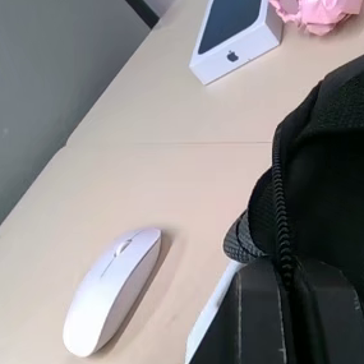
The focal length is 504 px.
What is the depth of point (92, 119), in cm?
69.6
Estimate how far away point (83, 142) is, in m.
0.663
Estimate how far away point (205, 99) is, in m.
0.500
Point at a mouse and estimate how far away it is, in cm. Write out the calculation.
Location: (111, 290)
Edge pixels: (72, 353), (147, 227)
Apparent size = √((147 - 72)² + (353 - 227)²) = 147 px
Real size ≈ 10.9 cm
Distance from the camera = focal length × real size / apparent size = 504 × 10.9 / 147 = 37.4 cm
